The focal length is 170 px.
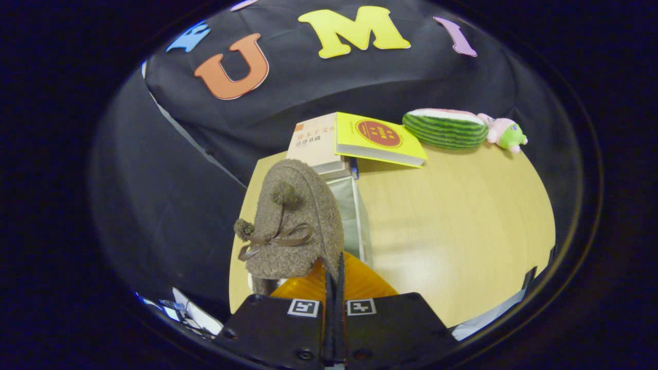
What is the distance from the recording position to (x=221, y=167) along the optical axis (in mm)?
728

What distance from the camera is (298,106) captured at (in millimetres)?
554

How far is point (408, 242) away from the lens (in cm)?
34.4

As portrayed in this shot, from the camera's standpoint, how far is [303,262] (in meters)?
0.10

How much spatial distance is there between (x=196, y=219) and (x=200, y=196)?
13.5 cm

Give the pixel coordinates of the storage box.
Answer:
[354, 216]

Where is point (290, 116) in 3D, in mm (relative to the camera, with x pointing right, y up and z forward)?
(-176, 341, 591)

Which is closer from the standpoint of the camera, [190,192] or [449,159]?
[449,159]

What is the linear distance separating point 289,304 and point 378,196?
40.2cm

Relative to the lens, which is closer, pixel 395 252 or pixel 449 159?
pixel 395 252

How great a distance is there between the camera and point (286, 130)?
0.64 m

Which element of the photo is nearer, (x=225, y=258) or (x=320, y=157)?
(x=320, y=157)

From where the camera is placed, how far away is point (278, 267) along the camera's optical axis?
0.332 feet

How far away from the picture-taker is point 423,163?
452mm

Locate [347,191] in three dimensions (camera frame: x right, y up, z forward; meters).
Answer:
(0.022, 0.000, 0.306)

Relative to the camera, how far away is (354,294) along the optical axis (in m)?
0.08

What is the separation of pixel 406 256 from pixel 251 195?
57.6cm

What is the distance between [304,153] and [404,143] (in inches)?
11.10

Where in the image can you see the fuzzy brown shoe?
[296, 221]
